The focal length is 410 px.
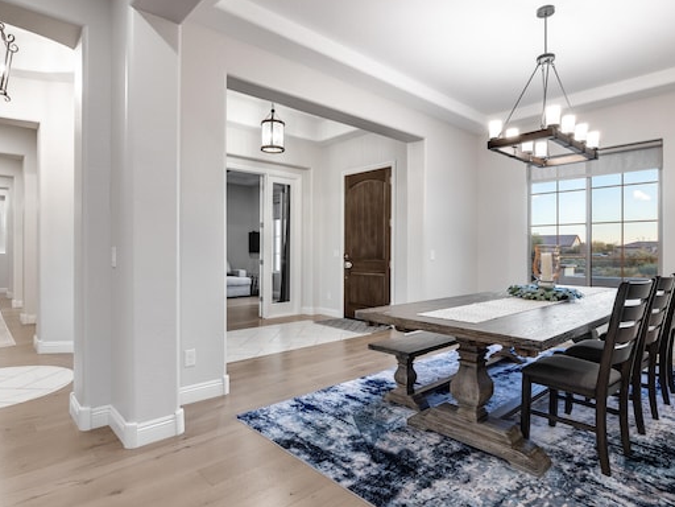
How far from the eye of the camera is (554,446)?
222cm

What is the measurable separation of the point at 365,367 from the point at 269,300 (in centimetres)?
307

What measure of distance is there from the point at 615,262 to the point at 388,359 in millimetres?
2920

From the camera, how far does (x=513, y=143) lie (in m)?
3.02

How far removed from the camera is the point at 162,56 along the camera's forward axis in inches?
91.2

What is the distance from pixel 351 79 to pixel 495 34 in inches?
51.7

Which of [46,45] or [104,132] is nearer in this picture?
[104,132]

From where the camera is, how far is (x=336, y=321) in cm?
621

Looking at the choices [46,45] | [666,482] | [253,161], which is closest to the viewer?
[666,482]

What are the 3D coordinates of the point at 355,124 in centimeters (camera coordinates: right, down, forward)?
(19, -137, 439)

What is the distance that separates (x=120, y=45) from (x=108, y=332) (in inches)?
66.1

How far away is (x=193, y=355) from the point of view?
290 centimetres

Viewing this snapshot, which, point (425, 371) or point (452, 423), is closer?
point (452, 423)

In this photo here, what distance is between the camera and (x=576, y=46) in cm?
360

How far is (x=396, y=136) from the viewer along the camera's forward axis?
189 inches

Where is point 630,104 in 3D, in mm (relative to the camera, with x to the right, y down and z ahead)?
(3227, -1625, 4469)

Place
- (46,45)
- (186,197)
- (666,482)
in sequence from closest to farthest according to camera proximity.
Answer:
1. (666,482)
2. (186,197)
3. (46,45)

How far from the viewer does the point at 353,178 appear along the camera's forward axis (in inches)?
258

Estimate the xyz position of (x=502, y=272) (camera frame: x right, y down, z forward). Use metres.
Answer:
(2.23, 0.26, 5.45)

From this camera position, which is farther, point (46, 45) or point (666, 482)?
point (46, 45)

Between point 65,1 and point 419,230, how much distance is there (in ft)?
12.3

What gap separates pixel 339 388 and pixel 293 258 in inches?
150

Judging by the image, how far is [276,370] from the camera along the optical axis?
366 cm
